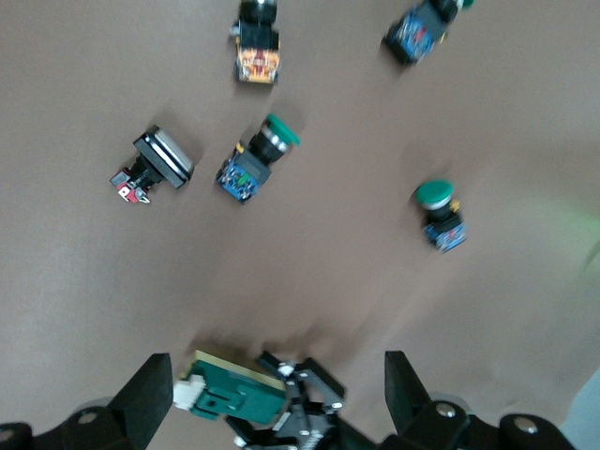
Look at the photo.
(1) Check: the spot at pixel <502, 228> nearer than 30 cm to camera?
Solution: Nope.
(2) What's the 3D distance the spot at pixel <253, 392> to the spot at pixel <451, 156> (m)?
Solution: About 0.343 m apart.
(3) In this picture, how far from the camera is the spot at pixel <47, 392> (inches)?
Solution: Looks like 14.6 in.
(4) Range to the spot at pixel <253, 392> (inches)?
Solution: 15.9 in or so.
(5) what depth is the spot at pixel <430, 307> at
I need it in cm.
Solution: It's about 47.4 cm away.
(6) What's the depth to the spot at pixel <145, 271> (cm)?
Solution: It's 35.5 cm away.
